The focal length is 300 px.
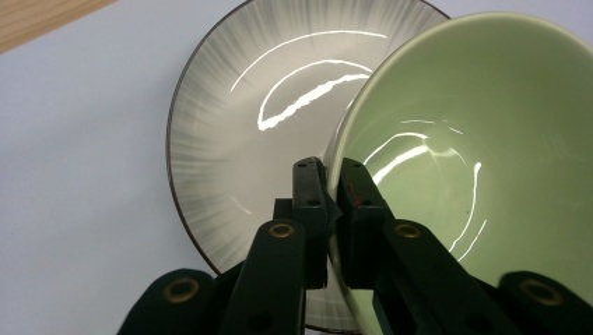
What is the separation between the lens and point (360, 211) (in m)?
0.076

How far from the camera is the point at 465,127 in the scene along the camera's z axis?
0.166 m

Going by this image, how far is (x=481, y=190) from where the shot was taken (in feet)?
0.560

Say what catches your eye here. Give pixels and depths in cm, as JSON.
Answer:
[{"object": "grey plate", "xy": [239, 140], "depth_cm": 16.8}]

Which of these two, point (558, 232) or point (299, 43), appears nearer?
point (558, 232)

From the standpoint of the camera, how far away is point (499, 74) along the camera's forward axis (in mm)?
129

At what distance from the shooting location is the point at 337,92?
0.591 ft

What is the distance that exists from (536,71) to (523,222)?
8.1 centimetres

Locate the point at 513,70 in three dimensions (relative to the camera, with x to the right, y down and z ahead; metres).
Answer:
(0.090, -0.040, 0.124)

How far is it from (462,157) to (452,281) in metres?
0.136

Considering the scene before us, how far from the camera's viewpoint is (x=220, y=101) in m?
0.164

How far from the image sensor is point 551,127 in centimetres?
13.7

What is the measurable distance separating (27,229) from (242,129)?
122mm

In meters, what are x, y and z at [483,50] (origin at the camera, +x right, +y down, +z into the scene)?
(0.071, -0.044, 0.113)

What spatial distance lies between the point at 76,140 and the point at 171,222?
69 mm

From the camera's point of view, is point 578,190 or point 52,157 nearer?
point 578,190

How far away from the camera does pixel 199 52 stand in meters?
0.151
